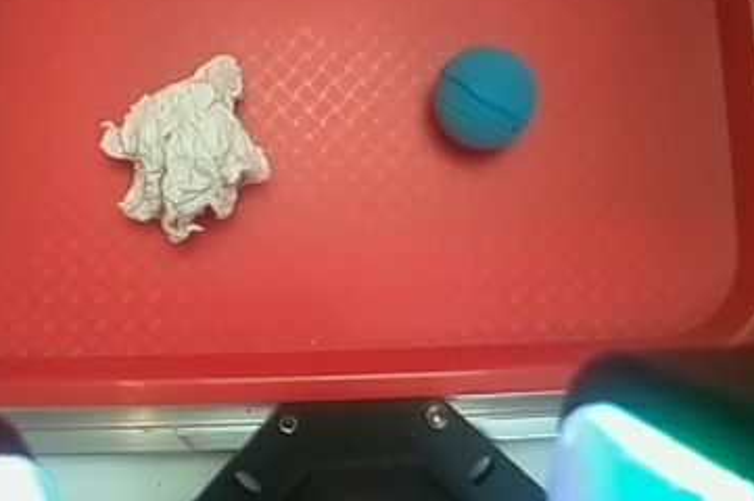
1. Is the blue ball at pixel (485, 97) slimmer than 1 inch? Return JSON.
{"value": false}
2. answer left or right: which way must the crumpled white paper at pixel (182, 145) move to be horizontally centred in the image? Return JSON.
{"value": "right"}
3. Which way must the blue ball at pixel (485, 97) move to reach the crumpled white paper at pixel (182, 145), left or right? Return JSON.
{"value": "left"}
